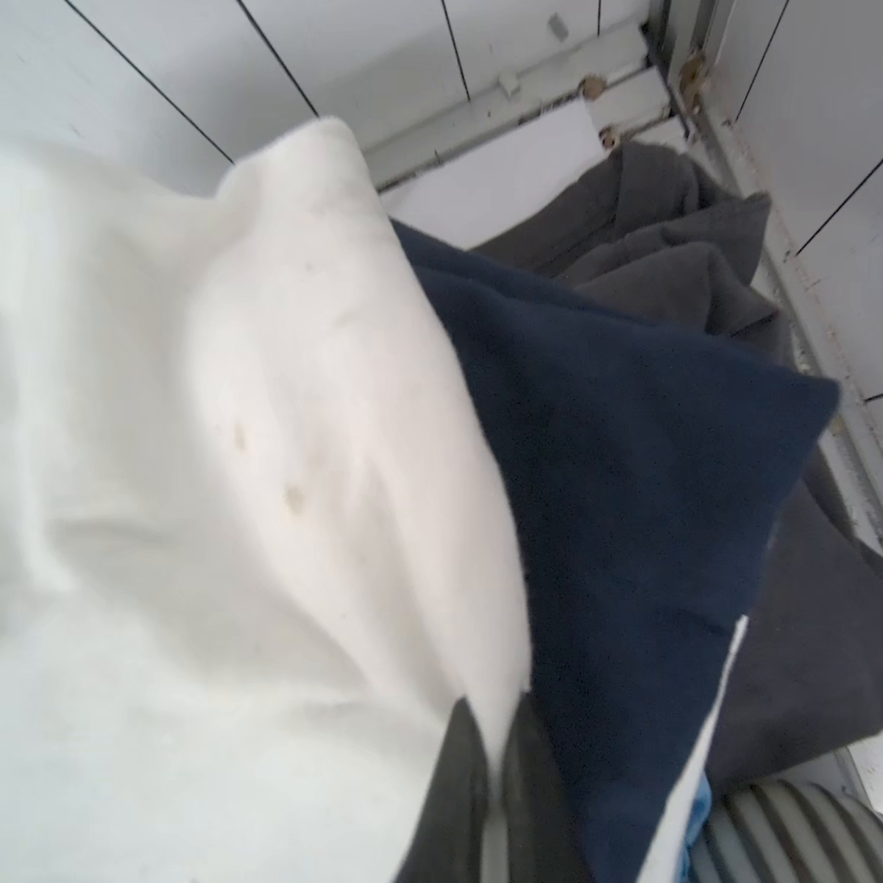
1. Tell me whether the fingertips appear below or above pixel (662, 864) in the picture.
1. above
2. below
1
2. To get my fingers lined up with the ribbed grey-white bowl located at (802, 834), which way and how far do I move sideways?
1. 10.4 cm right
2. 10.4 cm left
1
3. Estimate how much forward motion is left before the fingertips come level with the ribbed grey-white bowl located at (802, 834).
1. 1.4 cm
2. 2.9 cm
2
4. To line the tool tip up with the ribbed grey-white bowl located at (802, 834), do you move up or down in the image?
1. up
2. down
2
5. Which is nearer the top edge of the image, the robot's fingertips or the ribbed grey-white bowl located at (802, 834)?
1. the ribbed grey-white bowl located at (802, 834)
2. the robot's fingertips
2
